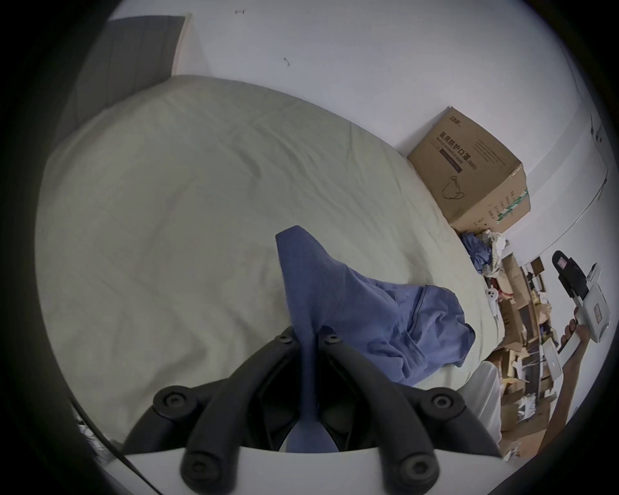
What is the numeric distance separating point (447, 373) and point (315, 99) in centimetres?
119.8

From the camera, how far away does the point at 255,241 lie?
227 millimetres

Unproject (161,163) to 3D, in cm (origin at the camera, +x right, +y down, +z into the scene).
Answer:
(-24.6, -13.9, 21.4)

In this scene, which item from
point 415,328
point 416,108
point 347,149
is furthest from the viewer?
point 416,108

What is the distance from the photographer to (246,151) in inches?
12.31

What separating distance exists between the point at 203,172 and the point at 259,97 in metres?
0.54

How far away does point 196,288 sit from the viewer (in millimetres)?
167

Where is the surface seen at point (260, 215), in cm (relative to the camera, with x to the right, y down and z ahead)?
(-7.0, -4.7, 25.2)

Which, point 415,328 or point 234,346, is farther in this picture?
point 415,328

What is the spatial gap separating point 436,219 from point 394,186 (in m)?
0.25

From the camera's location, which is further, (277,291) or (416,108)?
(416,108)

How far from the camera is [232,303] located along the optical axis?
0.582 feet

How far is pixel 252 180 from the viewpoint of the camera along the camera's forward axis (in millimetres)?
279

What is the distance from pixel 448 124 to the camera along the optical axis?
2.320ft

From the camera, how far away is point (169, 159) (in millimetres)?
226

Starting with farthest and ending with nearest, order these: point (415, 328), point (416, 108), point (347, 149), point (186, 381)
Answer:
point (416, 108), point (347, 149), point (415, 328), point (186, 381)

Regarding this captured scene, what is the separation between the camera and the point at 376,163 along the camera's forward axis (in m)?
0.59

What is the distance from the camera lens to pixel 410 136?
35.98 inches

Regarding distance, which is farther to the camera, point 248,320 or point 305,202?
point 305,202

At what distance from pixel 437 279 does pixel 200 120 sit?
0.70m

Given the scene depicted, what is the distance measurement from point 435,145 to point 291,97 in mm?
862

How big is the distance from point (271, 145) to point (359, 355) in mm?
413

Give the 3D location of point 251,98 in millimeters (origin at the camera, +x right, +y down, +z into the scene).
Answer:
(-213, -551, 500)
